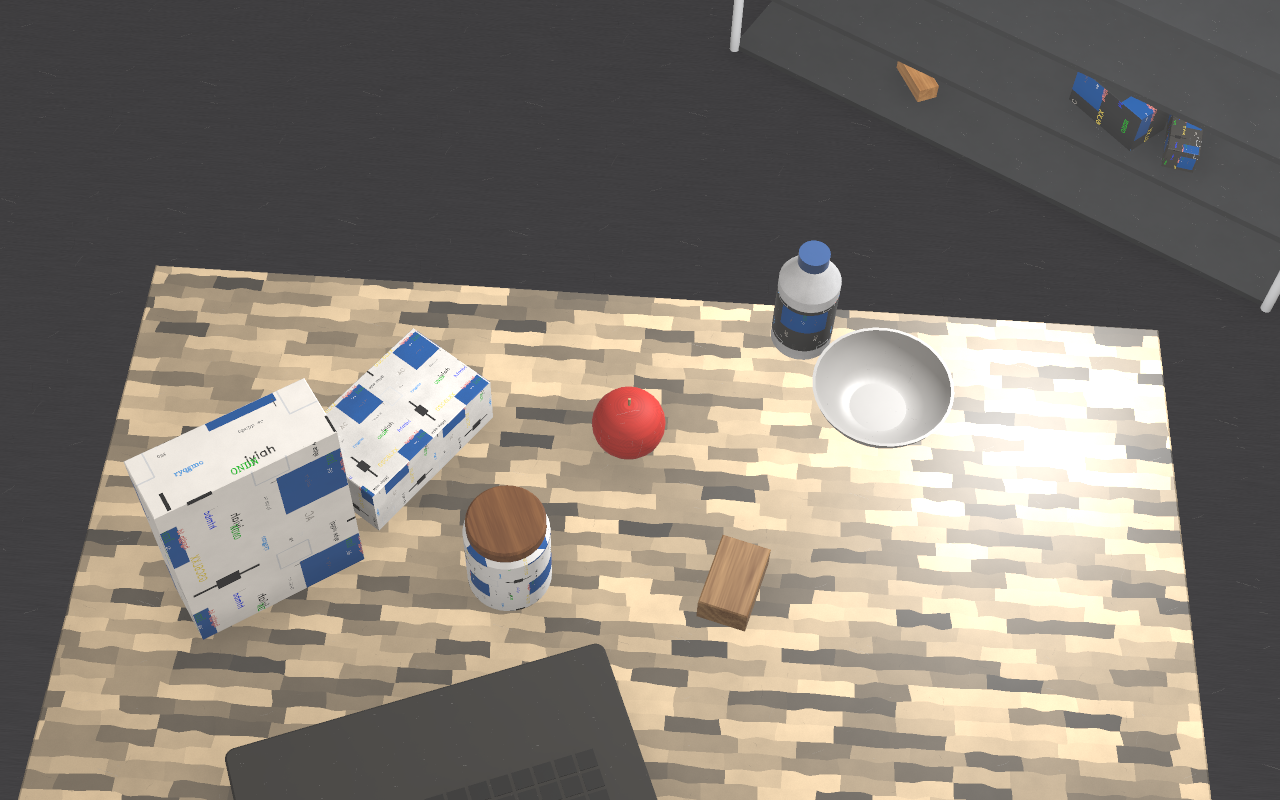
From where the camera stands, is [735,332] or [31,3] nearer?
[735,332]

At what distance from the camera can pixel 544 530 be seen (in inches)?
62.20

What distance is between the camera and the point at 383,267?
2.613 meters

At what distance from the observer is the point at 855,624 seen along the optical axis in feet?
5.427

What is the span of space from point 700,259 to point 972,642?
3.591 feet

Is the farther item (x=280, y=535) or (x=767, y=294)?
(x=767, y=294)

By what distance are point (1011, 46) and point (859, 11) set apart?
22.9 cm

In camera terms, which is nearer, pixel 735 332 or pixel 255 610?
pixel 255 610

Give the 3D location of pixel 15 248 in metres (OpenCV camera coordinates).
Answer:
(-0.895, -0.217, 2.616)

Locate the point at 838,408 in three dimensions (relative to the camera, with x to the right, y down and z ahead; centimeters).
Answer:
(19.3, 0.8, 177.2)

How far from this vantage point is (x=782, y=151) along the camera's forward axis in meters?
2.749

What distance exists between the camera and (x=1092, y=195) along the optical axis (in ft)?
8.873

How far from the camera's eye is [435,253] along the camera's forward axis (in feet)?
8.625

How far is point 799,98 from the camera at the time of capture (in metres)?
2.808

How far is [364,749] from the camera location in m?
1.565

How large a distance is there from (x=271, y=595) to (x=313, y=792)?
190mm

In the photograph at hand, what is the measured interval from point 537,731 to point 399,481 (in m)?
0.266
